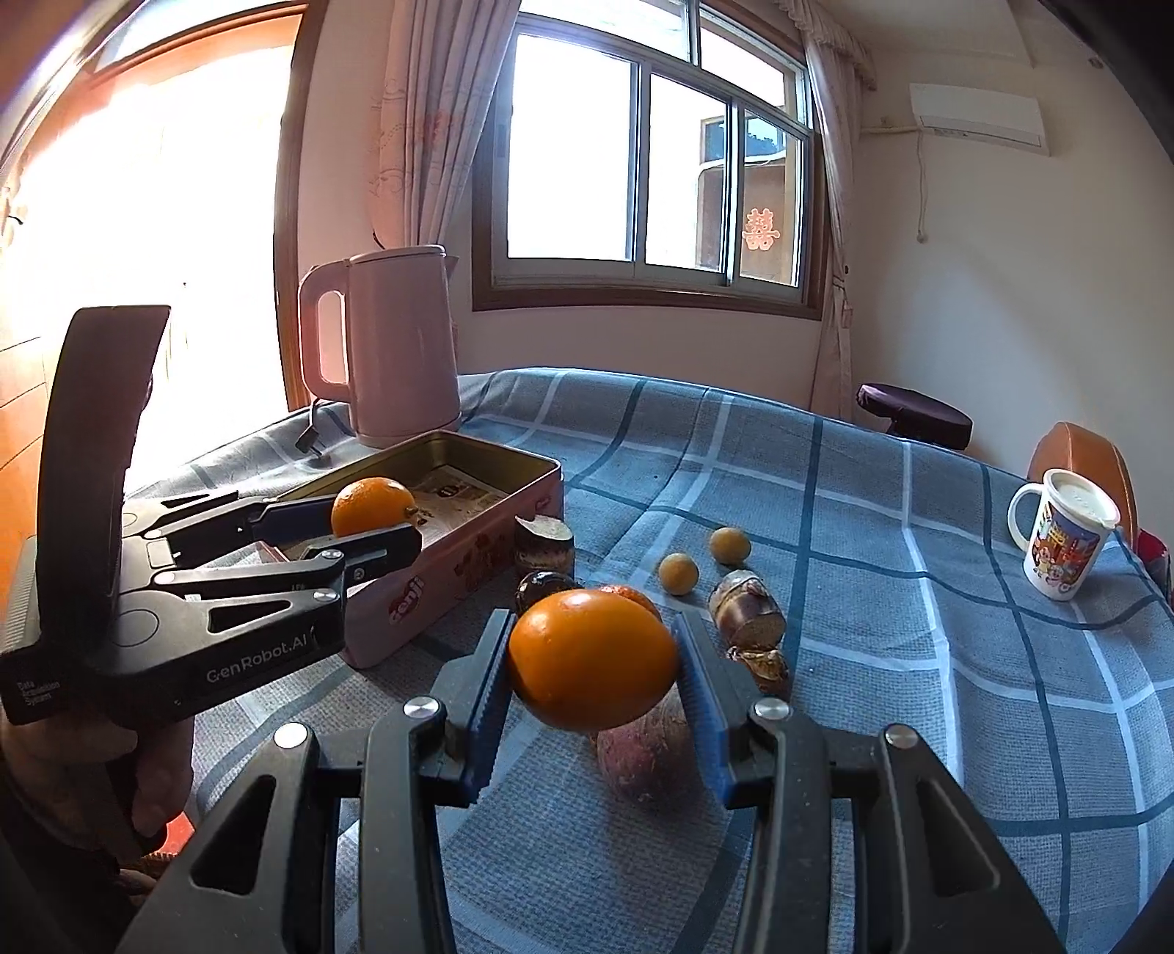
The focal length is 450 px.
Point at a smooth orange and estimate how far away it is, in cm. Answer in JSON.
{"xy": [593, 660], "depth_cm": 9.1}
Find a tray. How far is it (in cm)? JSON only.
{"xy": [467, 551], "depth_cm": 25.8}
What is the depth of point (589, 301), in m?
1.340
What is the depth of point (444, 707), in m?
0.075
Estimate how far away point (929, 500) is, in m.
0.358
